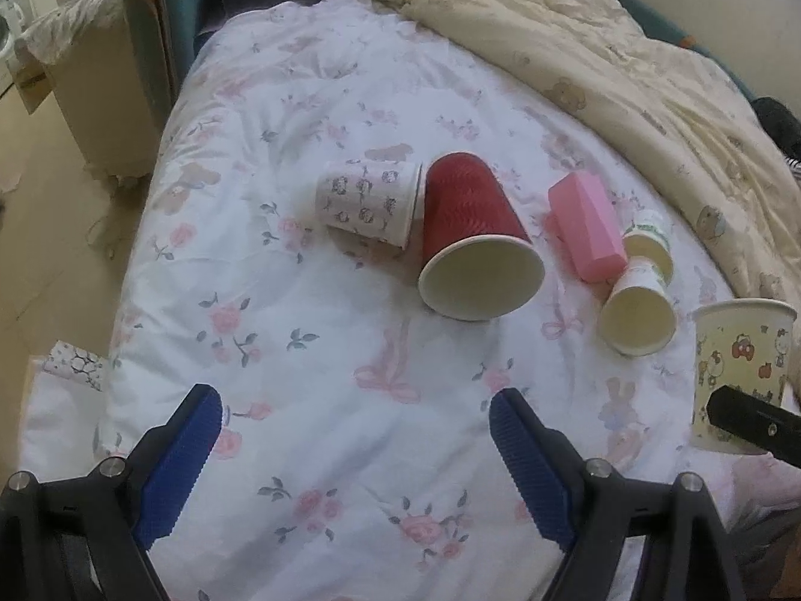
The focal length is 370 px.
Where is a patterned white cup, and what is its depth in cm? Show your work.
Pixel: (370, 202)
Edges: (366, 238), (372, 160)
Size in pixels = √((372 - 366)² + (238 - 160)²) = 78 px
True size ≈ 5.7 cm
Depth = focal length × true size / size in pixels = 370 × 5.7 / 78 = 27.0 cm
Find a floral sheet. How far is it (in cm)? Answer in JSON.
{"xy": [292, 338], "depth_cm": 24.3}
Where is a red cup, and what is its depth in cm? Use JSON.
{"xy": [476, 242], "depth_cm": 20.8}
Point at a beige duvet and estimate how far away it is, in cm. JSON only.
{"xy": [623, 50], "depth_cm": 57.6}
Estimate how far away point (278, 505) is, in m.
0.176
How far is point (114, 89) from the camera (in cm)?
54.5
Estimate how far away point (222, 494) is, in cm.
17.2
